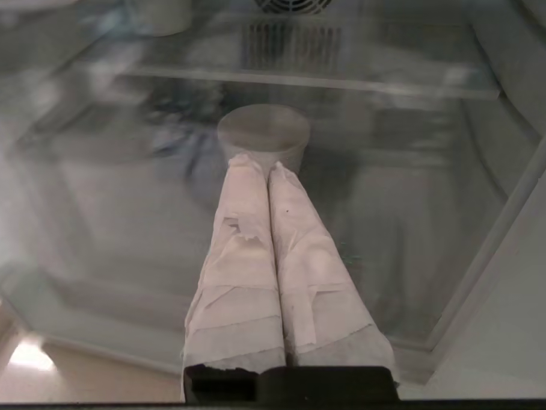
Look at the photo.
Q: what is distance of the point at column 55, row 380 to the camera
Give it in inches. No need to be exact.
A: 12 inches
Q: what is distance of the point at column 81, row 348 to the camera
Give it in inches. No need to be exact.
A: 13 inches
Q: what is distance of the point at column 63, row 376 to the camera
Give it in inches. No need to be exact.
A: 12 inches
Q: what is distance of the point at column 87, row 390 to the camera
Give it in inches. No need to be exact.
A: 12 inches
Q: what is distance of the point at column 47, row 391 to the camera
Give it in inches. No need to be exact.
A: 12 inches
